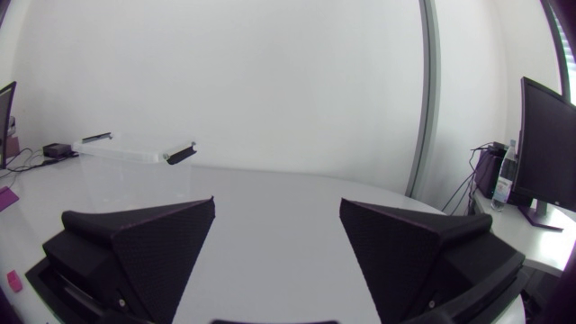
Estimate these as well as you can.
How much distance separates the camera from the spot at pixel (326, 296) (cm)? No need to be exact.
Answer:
The spot at pixel (326, 296) sits about 24 cm away.
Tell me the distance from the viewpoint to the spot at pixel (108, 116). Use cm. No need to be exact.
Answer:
71 cm, roughly.
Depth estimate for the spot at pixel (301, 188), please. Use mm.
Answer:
I'd say 665 mm.
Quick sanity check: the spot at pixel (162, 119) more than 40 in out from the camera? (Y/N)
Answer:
N
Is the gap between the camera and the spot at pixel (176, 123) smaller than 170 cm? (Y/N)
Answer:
Y
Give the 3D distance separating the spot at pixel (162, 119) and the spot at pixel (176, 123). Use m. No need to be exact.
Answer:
approx 0.07 m
